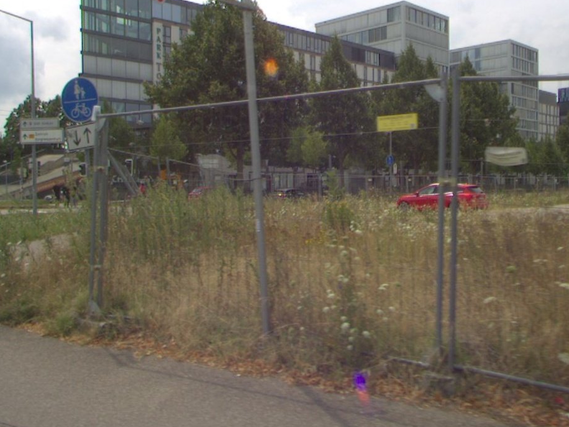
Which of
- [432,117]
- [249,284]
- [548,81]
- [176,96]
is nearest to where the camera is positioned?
[548,81]

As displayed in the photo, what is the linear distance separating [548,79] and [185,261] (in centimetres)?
437

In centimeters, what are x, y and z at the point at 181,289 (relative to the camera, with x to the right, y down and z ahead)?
(-106, 75, 634)

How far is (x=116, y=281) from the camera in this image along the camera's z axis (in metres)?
6.09

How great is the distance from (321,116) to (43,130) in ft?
67.0

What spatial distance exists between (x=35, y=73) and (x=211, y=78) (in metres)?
9.95

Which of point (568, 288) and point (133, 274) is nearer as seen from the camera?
point (568, 288)

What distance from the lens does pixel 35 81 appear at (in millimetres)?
31245

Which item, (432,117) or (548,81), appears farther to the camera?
(432,117)

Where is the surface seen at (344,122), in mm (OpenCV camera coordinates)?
(4425, -6432, 44410)

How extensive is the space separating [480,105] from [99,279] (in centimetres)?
5520

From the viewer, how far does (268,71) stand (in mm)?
34417

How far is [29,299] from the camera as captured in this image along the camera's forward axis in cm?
651

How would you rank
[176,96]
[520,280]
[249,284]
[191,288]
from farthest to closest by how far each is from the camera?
[176,96] > [191,288] > [249,284] > [520,280]

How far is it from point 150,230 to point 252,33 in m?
2.87

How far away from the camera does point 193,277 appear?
22.4 feet

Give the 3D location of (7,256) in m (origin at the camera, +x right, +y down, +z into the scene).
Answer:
(-2.93, 0.43, 6.60)

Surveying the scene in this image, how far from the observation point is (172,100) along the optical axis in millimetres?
34844

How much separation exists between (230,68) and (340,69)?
13665 millimetres

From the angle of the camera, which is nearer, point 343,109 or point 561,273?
point 561,273

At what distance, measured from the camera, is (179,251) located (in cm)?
719

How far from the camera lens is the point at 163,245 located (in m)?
7.04

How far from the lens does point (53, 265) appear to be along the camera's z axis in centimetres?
700
